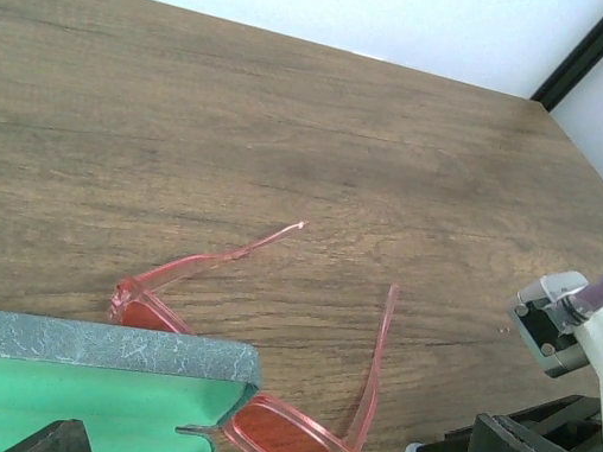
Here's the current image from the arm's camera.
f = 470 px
Hey, is the sunglasses located at (291,438) within 0.29 meters of your fingertips right now?
Answer:
yes
Distance, please: fingertips to the open grey-blue case located at (71,338). Give it in metres.
Answer:
roughly 0.092 meters
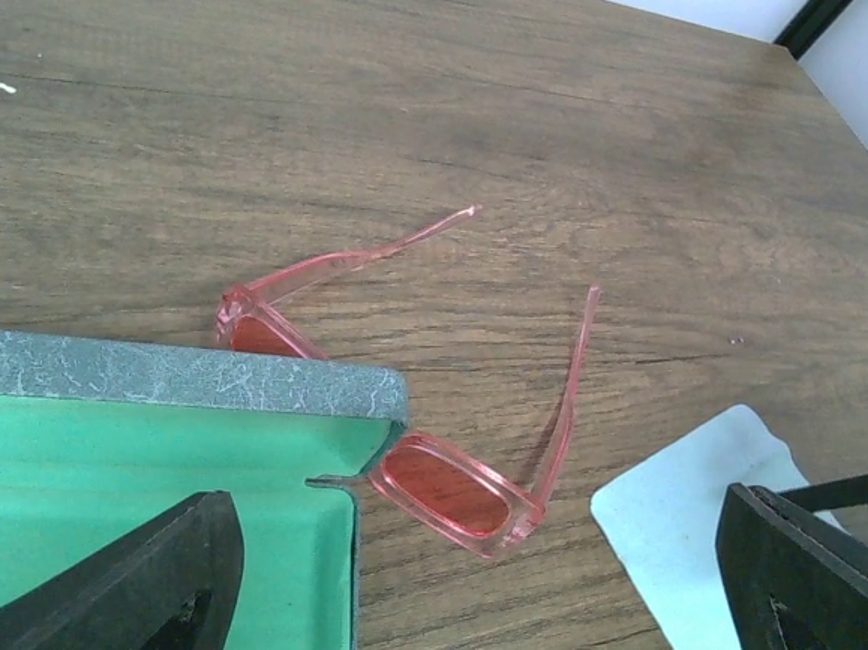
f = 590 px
Hey, is the open grey case located at (173,373) within 0.06 meters of your fingertips right now?
Answer:
no
Distance, please: fingertips to the sunglasses located at (442,490). Give it in metres.
Answer:
roughly 0.154 meters
